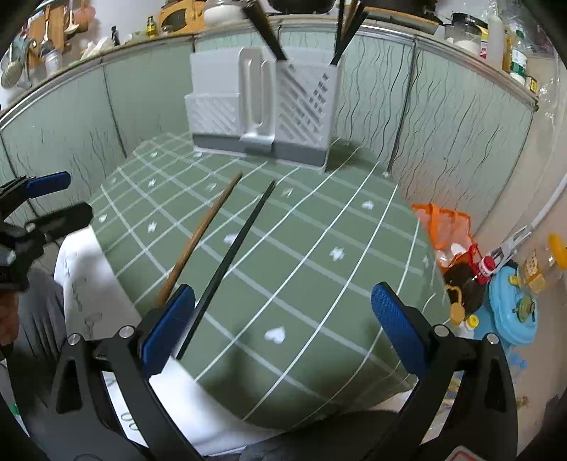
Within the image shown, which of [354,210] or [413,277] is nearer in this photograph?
[413,277]

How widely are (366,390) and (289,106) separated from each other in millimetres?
332

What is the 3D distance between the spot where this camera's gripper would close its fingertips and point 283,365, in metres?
0.072

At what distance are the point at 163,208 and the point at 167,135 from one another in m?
0.281

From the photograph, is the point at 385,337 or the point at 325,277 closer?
the point at 385,337

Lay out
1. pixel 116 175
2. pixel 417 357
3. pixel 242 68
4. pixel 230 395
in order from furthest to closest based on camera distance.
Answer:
pixel 116 175
pixel 242 68
pixel 230 395
pixel 417 357

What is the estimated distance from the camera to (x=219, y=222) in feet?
0.805

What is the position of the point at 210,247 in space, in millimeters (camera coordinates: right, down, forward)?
(-74, 22, 221)

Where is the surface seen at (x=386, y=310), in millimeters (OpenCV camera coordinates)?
(52, 42, 94)

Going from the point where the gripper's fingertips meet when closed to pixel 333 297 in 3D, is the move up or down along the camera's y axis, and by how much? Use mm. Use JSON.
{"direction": "down", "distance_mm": 27}

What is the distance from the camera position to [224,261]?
20.9 cm

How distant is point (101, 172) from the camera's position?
0.623 meters

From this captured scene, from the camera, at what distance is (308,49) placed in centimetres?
25.4

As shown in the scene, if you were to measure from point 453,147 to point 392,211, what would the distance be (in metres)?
0.494

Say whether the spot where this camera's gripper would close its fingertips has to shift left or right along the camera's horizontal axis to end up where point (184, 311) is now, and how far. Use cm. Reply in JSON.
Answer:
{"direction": "left", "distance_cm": 4.9}

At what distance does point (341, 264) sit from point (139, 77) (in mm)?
957

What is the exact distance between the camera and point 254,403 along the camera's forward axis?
12.1cm

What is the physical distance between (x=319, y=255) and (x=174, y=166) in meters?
0.286

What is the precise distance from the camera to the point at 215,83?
0.282 m

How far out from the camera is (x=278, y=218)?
25.2 cm

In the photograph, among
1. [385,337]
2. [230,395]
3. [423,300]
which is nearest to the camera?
[230,395]

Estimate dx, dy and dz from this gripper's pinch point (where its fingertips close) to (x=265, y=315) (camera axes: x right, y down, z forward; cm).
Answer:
(-1.4, 3.8, 4.5)

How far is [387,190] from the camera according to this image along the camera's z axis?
11.79 inches

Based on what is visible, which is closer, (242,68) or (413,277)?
(413,277)

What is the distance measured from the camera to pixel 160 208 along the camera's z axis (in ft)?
0.861

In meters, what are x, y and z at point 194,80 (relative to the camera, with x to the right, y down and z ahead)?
(-0.147, -0.247, 0.284)

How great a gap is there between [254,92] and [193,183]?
160 mm
